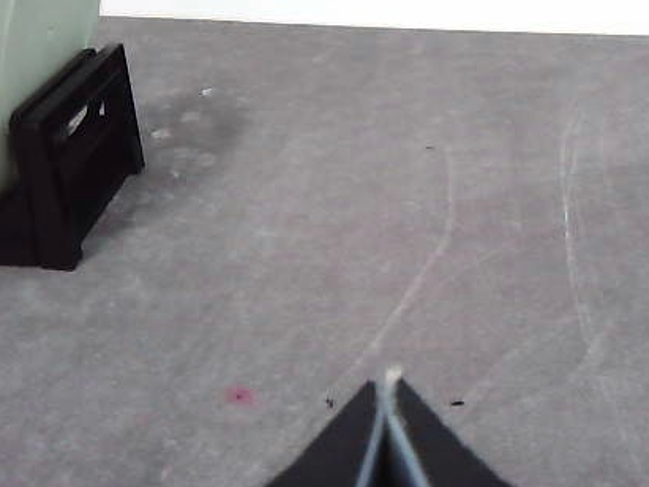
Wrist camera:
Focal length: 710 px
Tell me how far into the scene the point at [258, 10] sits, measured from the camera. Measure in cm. 71.9 cm
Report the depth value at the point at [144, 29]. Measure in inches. 27.7 in
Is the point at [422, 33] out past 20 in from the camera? yep
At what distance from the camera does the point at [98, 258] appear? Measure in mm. 379 mm
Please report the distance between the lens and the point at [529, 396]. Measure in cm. 29.0 cm
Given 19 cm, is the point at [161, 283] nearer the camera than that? nope
